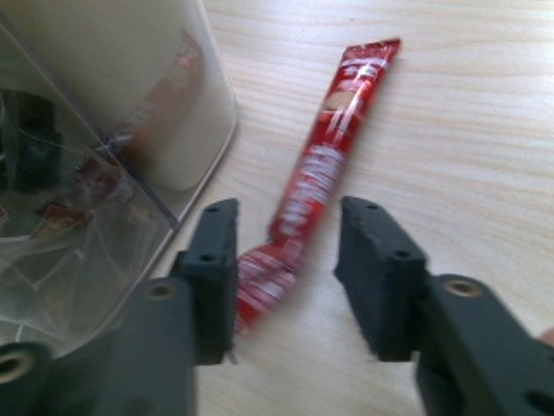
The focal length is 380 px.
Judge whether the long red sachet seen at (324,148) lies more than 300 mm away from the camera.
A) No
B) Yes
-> A
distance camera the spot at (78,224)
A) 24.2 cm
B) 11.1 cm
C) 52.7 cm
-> B
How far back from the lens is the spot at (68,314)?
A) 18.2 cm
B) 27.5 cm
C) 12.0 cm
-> C
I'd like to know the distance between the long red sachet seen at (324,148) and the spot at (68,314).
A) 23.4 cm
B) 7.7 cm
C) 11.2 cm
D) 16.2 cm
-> C
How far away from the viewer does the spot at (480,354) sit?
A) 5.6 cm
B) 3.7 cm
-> A
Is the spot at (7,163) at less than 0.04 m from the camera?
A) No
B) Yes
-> A
